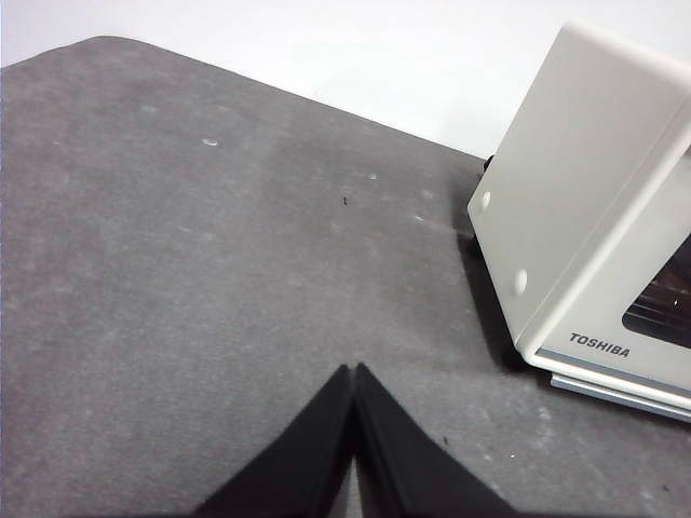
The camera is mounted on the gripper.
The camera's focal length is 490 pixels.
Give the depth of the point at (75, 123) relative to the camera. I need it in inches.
16.7 in
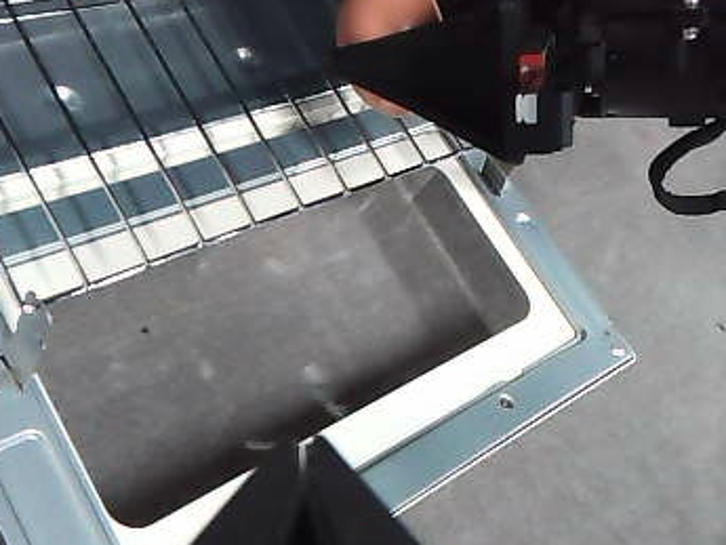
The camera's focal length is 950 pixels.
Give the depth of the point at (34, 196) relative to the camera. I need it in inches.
13.8 in
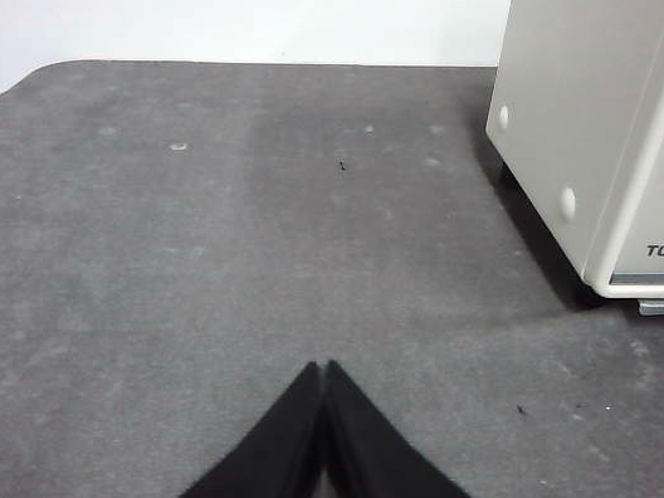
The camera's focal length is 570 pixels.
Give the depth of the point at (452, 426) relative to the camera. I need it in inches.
10.2 in
